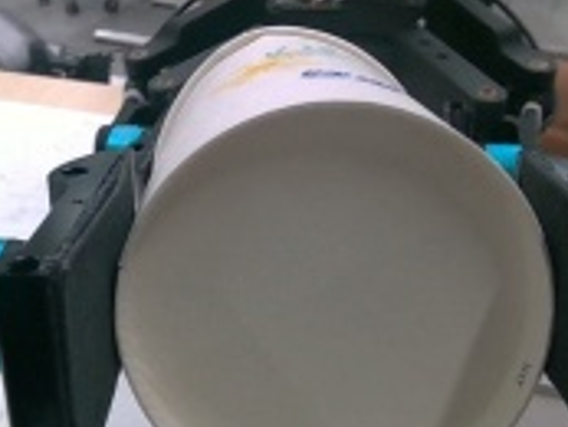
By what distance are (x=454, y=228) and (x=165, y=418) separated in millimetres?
40

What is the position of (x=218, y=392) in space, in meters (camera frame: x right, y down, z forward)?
(-0.008, 0.021, 0.084)

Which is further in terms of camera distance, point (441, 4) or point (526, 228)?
point (441, 4)

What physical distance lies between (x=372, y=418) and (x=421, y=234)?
2.3cm

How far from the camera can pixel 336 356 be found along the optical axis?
84 mm

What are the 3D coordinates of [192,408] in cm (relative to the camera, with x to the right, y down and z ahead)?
(-1.1, 2.3, 8.4)

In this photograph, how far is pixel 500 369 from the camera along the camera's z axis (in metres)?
0.085

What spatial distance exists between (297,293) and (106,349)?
0.081 feet

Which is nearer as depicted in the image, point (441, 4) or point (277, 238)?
point (277, 238)

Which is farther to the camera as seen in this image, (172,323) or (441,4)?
(441,4)

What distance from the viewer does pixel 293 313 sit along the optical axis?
3.24 inches

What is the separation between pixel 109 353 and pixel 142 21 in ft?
10.671

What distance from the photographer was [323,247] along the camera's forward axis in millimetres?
80

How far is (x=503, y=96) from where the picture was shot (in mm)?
187

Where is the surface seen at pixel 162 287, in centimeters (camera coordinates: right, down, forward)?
(-1.4, 0.8, 8.2)

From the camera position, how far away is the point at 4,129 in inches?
19.21

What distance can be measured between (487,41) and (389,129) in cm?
14.6

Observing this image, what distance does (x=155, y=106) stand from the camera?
0.202 meters

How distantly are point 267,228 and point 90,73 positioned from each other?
1.958 m

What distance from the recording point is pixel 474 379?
0.085 meters

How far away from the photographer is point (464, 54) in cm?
21.7
